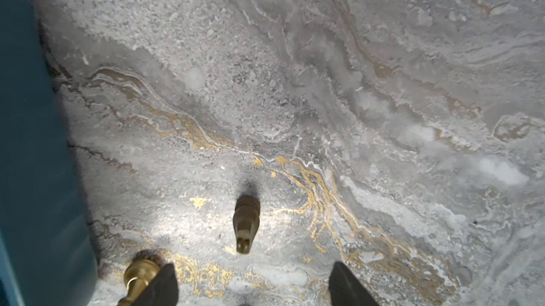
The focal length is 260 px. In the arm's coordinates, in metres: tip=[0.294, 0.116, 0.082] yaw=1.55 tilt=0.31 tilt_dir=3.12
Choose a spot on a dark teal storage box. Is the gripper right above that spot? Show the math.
Dark teal storage box: pixel (27, 290)
Going straight down, the gripper lands at: (257, 210)
Error right in the picture ≈ -0.101 m
Error up in the picture ≈ -0.018 m
Picture right, in the arm's axes = (cos(yaw), sin(yaw)) = (cos(1.55), sin(1.55)) = (0.021, 1.000)
Picture up, in the arm's axes = (-sin(yaw), cos(yaw)) = (-1.000, 0.021)
Move = error right × picture right + error up × picture up = -0.101 × (0.021, 1.000) + (-0.018) × (-1.000, 0.021) = (0.016, -0.101) m
Goal = tip + move = (0.294, 0.116) + (0.016, -0.101) = (0.310, 0.015) m
Distance to move = √(0.016² + (-0.101)²) = 0.102 m
Lined up (within 0.02 m)? 0.102 ≥ 0.02, so no
